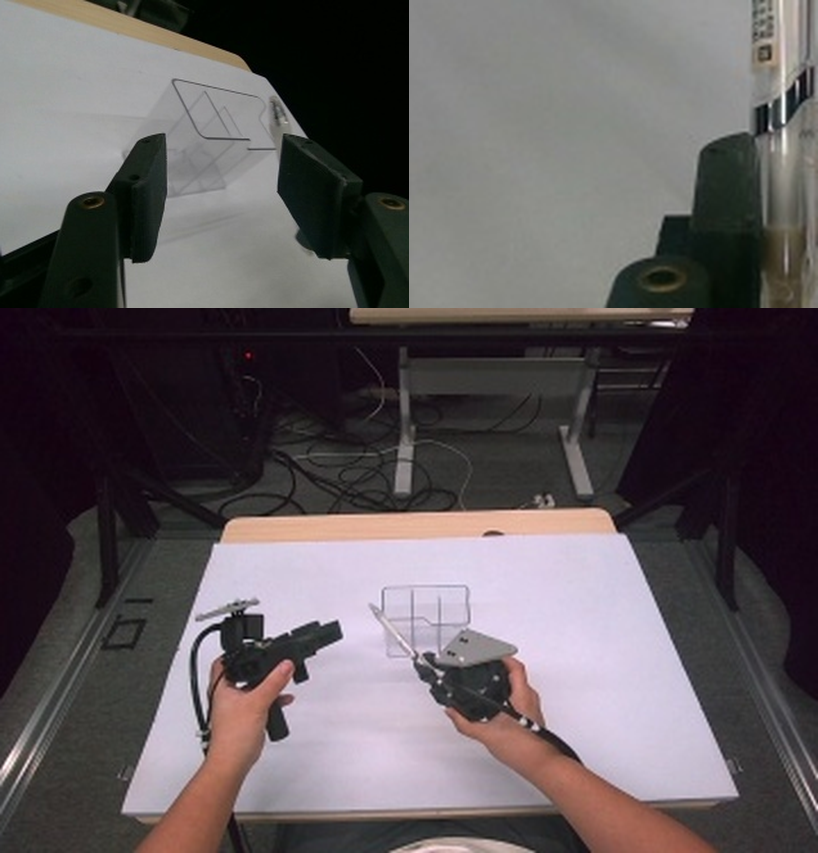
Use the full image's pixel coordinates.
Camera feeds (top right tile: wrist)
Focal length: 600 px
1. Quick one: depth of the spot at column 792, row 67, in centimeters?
I'd say 8.4 centimeters.
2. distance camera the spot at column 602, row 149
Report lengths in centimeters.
Depth: 25.3 centimeters.
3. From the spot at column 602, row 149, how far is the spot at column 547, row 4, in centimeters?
Around 10.3 centimeters, point to point.
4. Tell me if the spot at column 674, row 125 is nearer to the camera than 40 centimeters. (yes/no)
yes
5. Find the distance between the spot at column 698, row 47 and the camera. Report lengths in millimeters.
It's 291 millimeters away.
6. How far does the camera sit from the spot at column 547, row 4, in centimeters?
That's 31.7 centimeters.
